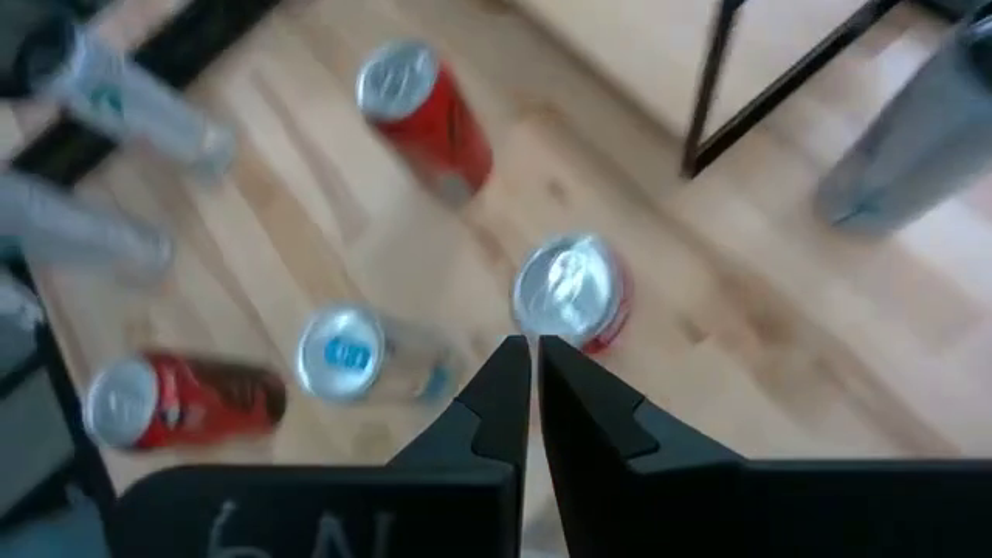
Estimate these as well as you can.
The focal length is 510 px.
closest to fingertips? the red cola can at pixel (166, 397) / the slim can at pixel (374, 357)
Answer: the slim can
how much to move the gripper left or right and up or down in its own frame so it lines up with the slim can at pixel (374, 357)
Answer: left 2.8 inches / down 2.9 inches
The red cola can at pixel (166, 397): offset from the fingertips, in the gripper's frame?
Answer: left 8.1 inches / down 4.6 inches / forward 6.2 inches
